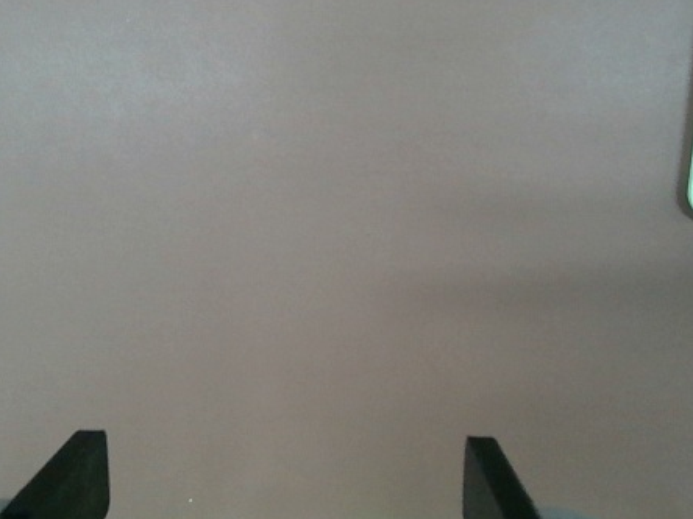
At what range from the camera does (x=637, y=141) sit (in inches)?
25.16

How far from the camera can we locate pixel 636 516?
0.732 meters

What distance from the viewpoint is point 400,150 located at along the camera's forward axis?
0.631 m

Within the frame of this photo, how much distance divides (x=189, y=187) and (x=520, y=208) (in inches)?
13.84

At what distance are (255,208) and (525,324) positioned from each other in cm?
32.2

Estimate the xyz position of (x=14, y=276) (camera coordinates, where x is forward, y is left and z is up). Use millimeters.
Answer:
(644, 362, -19)

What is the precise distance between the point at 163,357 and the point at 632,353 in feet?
1.722

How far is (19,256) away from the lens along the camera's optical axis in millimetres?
640

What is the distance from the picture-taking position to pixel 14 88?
1.978 feet

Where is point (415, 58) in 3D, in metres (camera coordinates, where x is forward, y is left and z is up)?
(0.612, -0.070, 0.205)

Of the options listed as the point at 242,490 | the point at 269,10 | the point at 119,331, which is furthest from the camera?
the point at 242,490

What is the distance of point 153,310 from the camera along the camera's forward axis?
0.658 m

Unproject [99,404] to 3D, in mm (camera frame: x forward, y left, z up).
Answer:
(679, 281, -165)

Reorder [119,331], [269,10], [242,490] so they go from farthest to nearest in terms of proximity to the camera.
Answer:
[242,490] → [119,331] → [269,10]

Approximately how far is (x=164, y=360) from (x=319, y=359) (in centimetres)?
17.2

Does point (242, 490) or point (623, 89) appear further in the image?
point (242, 490)

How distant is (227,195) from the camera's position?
0.634 metres

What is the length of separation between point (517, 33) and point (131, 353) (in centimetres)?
53.3

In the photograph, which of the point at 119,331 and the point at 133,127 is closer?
the point at 133,127

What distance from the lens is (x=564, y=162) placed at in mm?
641

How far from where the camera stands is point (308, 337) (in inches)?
26.40

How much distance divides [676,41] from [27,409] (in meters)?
0.806
